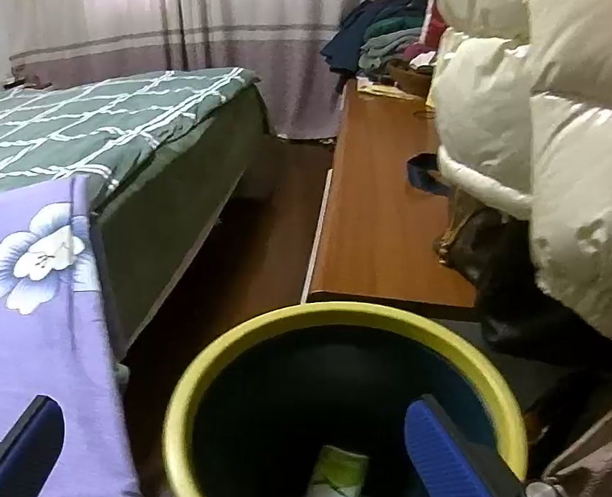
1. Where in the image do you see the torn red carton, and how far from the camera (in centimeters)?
Not found.
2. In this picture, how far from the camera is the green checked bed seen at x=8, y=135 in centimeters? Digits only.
132.7
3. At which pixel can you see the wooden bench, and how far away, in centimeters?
x=380, y=213, 78.0 centimetres
